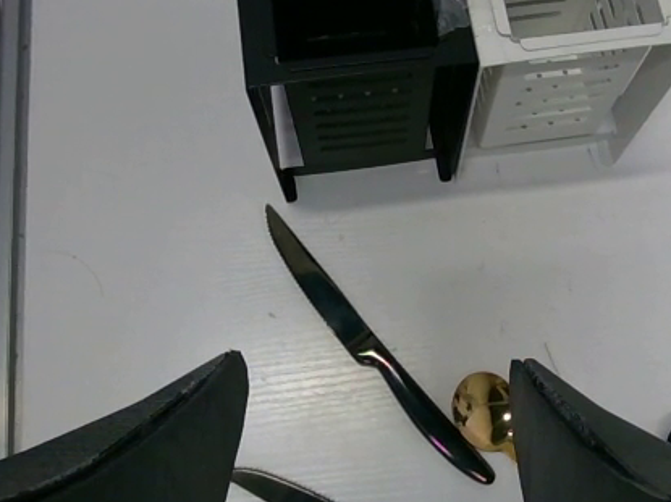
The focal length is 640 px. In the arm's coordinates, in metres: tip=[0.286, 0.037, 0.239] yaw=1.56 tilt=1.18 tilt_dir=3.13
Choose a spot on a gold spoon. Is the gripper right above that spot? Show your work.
Gold spoon: pixel (479, 399)
Where the gripper would land: (388, 439)
Gap right in the picture ≈ 0.052 m
Gap up in the picture ≈ 0.022 m
Picture right, in the arm's axes = (cos(yaw), sin(yaw)) = (cos(1.56), sin(1.56)) = (0.011, 1.000)
Picture up, in the arm's axes = (-sin(yaw), cos(yaw)) = (-1.000, 0.011)
Move = gap right × picture right + gap up × picture up = 0.052 × (0.011, 1.000) + 0.022 × (-1.000, 0.011) = (-0.021, 0.052) m
Goal = tip + move = (0.286, 0.037) + (-0.021, 0.052) = (0.265, 0.089) m
Length of the move = √((-0.021)² + 0.052²) = 0.056 m
Lined up (within 0.02 m)? 0.056 ≥ 0.02, so no
